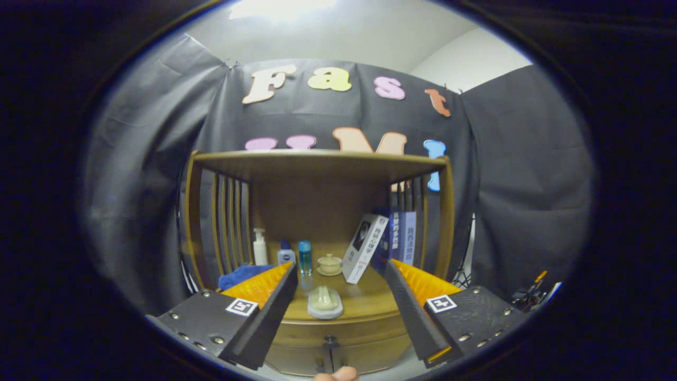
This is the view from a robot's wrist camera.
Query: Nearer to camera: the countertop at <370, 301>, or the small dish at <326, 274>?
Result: the countertop
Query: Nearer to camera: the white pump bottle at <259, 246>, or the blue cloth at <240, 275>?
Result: the blue cloth
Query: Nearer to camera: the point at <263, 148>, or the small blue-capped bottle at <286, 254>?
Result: the small blue-capped bottle at <286, 254>
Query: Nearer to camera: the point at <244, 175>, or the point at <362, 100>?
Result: the point at <244, 175>
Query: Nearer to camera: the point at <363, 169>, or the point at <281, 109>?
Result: the point at <363, 169>
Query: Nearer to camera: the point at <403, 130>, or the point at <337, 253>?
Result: the point at <337, 253>
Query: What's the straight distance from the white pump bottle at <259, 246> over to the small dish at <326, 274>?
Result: 24.1 centimetres
